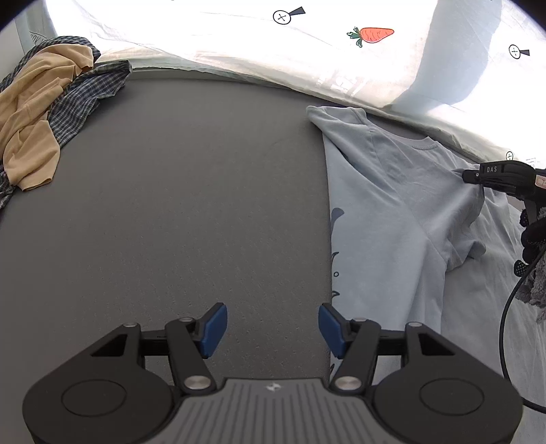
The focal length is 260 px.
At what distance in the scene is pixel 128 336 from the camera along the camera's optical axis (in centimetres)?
8.2

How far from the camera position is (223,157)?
0.887ft

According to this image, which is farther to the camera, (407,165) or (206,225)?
(407,165)

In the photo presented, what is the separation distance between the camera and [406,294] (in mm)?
193

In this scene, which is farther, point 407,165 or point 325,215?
point 407,165

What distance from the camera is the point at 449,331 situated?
0.19 meters

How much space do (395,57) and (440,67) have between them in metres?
0.08

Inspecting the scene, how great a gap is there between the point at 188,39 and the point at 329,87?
0.872ft

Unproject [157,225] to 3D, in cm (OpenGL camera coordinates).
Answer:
(-10.4, 2.2, -21.5)

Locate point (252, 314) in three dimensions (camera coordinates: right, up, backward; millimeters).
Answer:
(-14, -48, -188)

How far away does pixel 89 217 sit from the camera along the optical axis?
0.21m

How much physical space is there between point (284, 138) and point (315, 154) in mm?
45

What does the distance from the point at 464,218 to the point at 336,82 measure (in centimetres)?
30.3

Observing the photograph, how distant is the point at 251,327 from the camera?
0.598ft

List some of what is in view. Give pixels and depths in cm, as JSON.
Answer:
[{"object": "dark grey mat", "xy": [191, 191], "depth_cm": 23.9}]

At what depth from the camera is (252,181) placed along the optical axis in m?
0.26

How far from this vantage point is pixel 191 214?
225mm

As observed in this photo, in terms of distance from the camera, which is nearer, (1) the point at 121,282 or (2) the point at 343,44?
(1) the point at 121,282
